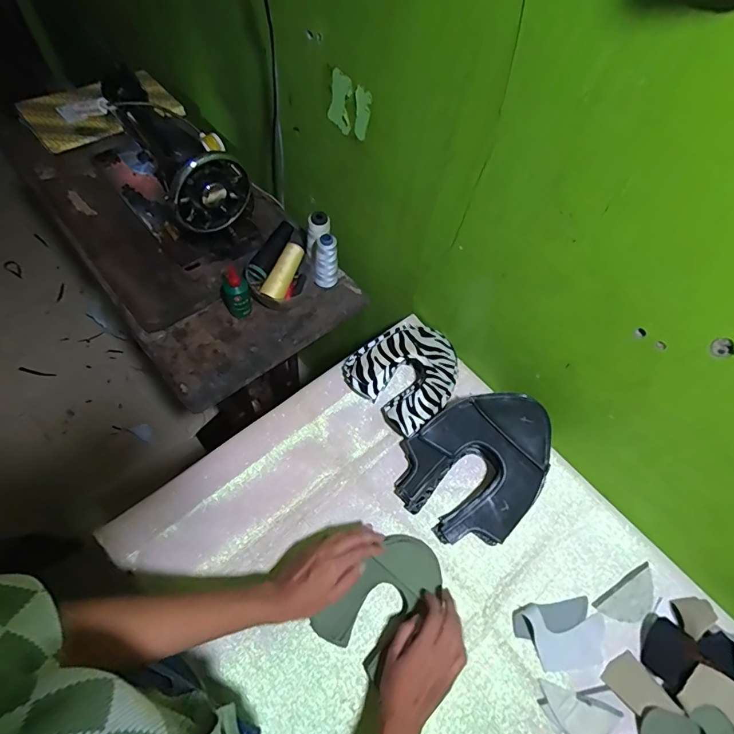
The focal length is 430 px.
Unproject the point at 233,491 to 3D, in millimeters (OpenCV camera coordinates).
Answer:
(-200, 187, 648)

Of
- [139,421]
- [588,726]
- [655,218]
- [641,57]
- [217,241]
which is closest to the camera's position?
[641,57]

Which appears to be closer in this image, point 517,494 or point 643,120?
point 643,120

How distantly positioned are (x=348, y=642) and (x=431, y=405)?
1.157 feet

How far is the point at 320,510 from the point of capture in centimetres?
65.2

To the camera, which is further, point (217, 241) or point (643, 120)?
point (217, 241)

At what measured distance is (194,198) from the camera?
70.9cm

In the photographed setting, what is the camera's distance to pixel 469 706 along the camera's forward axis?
55.1 centimetres

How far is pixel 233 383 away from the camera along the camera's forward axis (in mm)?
750

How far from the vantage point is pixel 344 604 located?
576mm

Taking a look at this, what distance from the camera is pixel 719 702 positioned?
535mm

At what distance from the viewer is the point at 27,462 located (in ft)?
4.600

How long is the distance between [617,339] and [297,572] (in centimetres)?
48.1

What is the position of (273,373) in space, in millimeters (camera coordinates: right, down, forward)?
(-292, 21, 1358)

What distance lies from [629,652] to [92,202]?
4.021 ft

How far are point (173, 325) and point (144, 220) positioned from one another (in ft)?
0.827

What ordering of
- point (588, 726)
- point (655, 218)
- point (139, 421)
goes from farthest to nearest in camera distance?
point (139, 421), point (588, 726), point (655, 218)

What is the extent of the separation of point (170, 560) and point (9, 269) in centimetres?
187.3

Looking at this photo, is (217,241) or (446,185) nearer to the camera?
(446,185)

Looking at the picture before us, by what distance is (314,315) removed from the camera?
824 millimetres

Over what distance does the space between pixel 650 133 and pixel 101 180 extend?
1.032 meters

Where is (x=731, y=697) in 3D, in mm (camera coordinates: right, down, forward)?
(453, 410, 537)

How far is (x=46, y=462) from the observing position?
1406 mm
